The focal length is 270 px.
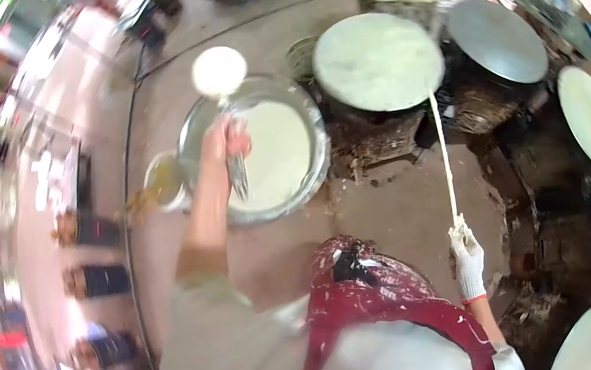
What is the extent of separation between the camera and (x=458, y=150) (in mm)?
1356

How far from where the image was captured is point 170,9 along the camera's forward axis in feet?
6.440

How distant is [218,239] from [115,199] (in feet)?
6.505

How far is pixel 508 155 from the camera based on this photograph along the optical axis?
1003 mm

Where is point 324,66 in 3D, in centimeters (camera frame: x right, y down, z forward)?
(8.0, -33.7, 71.1)

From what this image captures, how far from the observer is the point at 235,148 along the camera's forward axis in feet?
1.261

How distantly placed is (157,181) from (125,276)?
105.6cm

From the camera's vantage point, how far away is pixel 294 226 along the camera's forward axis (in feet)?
4.764

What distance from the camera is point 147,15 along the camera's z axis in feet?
7.279

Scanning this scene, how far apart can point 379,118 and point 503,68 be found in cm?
50.0

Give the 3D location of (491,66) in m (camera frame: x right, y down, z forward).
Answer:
(0.631, -0.402, 0.645)

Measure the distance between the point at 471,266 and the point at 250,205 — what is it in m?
0.688

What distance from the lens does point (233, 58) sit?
50.1 cm

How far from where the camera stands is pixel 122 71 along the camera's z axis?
208.2cm

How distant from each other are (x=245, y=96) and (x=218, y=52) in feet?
1.410

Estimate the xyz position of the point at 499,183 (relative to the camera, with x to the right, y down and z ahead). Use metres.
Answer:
(1.137, -0.024, 1.199)

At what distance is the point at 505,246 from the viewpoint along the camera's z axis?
3.773 feet
